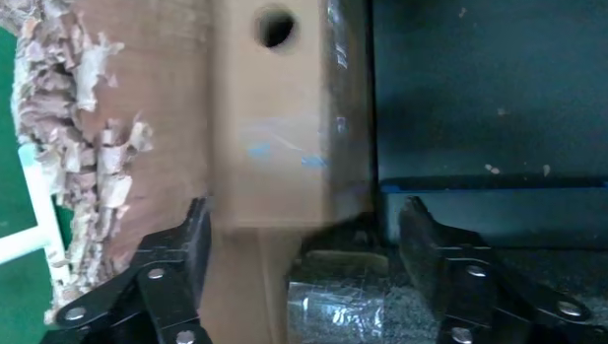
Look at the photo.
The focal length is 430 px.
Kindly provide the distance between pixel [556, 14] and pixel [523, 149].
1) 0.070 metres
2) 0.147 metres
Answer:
1
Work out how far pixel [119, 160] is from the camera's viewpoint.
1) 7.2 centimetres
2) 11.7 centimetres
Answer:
2
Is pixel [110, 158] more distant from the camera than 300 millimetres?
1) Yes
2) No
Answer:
2
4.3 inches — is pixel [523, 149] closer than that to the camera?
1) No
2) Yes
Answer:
1
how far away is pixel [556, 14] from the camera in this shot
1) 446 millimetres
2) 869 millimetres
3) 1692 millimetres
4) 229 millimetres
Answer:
4
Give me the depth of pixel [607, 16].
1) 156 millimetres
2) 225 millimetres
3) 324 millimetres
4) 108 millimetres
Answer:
2
